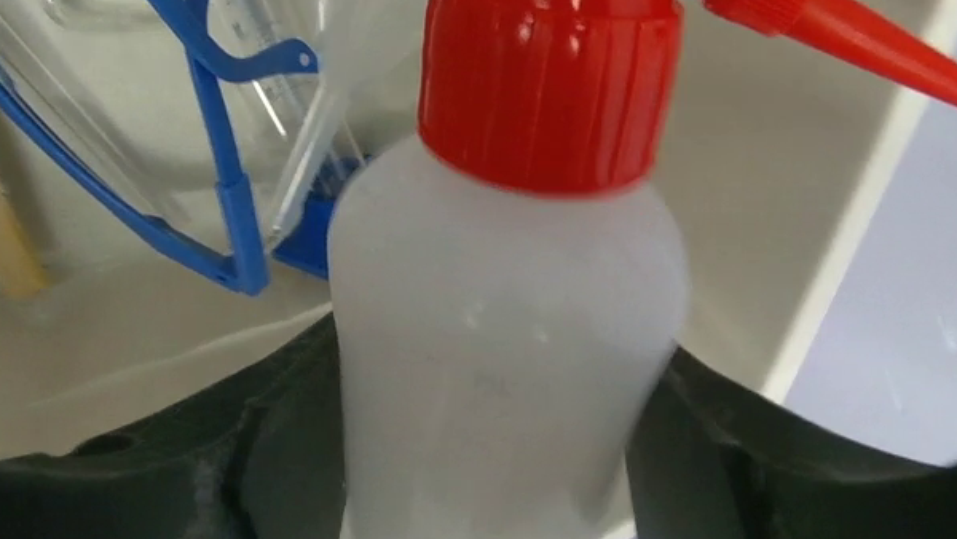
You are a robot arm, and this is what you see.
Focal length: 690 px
Query: What distance is the red-capped white squeeze bottle from the robot's fingertips? Round it. Tell me briefly.
Result: Measured from the fingertips, the red-capped white squeeze bottle is 2 in away.
